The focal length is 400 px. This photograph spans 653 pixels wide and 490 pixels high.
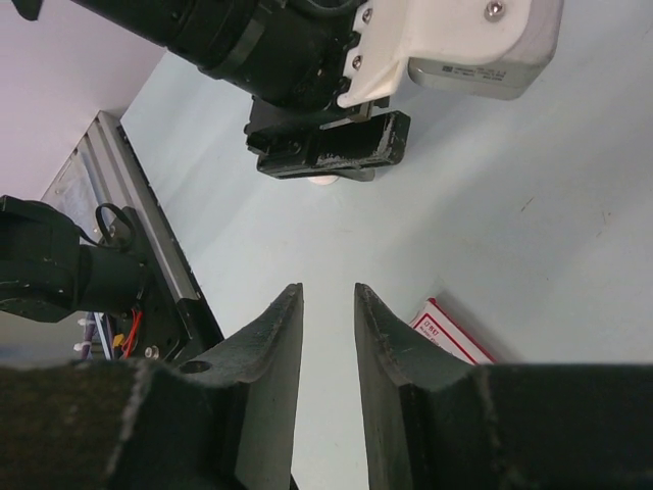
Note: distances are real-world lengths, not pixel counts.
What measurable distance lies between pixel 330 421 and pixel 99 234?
1.268ft

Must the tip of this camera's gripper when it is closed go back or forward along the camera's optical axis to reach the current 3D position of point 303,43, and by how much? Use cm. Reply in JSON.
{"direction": "forward", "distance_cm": 2.4}

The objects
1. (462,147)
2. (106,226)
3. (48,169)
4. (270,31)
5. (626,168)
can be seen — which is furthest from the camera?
(48,169)

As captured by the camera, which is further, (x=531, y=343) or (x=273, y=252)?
(x=273, y=252)

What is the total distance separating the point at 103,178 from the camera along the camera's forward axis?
0.528m

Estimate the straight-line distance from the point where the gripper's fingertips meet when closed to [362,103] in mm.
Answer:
80

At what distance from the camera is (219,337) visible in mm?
361

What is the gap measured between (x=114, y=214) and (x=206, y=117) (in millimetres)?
155

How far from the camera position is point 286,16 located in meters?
0.167

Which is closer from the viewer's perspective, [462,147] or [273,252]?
[462,147]

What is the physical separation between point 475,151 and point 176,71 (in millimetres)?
406

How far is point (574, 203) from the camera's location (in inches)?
8.60

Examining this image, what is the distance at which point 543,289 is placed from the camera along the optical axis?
0.216m

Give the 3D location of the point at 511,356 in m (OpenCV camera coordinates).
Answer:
(0.099, 0.059, 0.217)

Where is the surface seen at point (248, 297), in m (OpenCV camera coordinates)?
(-0.070, 0.042, 0.337)

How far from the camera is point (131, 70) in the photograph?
0.537 m

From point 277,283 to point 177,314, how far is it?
0.385 ft

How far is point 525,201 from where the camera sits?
0.233m

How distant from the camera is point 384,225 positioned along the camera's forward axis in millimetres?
281

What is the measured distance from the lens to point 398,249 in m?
0.270

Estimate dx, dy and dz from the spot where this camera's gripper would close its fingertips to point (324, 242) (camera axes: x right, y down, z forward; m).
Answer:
(-0.004, -0.021, 0.157)

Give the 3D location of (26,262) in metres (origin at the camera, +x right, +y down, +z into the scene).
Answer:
(-0.240, 0.012, 0.310)

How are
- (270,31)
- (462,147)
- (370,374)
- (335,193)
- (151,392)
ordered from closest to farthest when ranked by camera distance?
(151,392) < (370,374) < (270,31) < (462,147) < (335,193)

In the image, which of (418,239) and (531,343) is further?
(418,239)

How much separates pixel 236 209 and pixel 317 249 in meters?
0.107

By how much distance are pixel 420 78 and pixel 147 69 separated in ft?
1.713

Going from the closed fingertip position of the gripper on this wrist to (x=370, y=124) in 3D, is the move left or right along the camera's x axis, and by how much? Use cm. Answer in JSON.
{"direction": "right", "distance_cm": 1.9}
